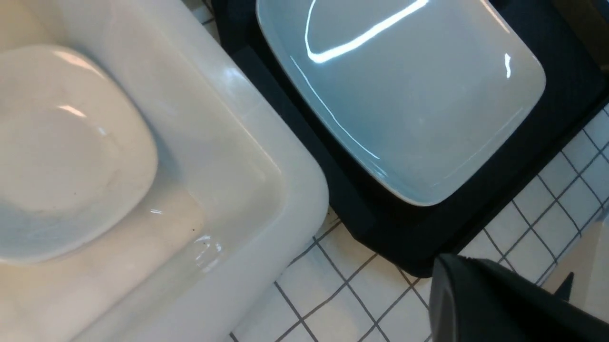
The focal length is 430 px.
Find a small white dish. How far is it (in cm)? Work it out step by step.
Pixel: (62, 152)
Edges: (78, 53), (78, 246)
Size in pixels = 246 - 53 = 193 px
Real size ≈ 11.9 cm
Depth = focal length · real size / size in pixels = 430 · 11.9 / 193 = 26.5 cm
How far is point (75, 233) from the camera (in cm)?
25.8
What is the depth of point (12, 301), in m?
0.270
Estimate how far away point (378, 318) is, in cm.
34.6
